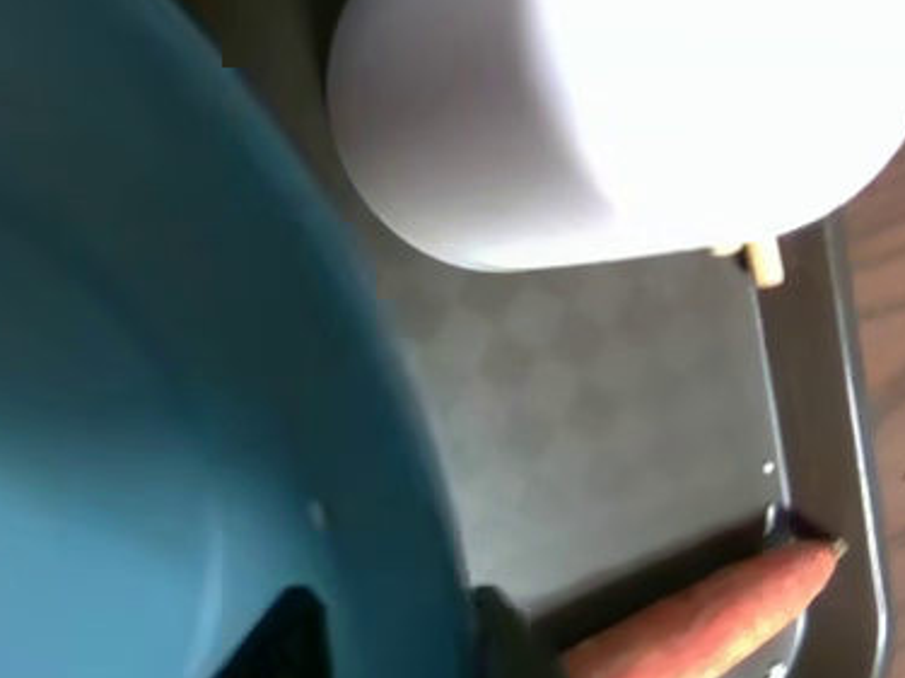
Prompt: With 12 o'clock as straight ahead, which is closer to the direction of the orange carrot at (643, 669) for a viewer at the camera looking where it looks: 3 o'clock or 9 o'clock? Format: JSON
Response: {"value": "3 o'clock"}

Prompt: To get the orange carrot at (643, 669) more centred, should the arm rotate the camera a bit left? Format: JSON
Response: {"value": "no"}

